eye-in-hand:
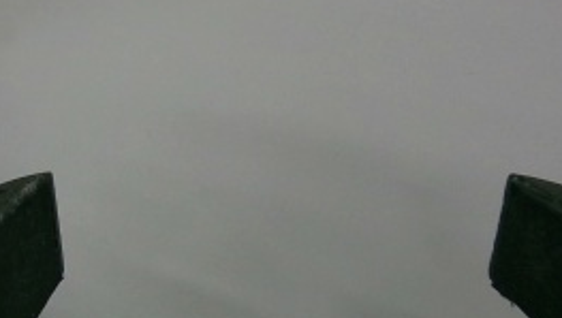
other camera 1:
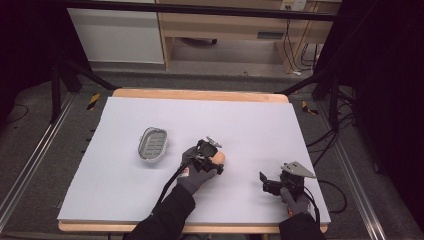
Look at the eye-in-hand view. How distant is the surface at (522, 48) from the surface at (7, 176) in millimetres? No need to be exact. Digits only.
204

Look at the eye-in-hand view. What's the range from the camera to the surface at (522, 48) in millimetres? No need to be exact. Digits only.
203

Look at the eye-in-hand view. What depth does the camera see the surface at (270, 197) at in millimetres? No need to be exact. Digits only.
142

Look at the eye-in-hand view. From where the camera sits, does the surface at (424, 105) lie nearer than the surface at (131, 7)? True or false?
true

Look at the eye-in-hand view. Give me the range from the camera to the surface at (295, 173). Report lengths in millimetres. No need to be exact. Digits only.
149

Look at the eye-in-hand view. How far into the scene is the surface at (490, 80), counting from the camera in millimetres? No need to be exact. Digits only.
187

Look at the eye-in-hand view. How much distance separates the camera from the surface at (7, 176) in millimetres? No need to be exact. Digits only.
138

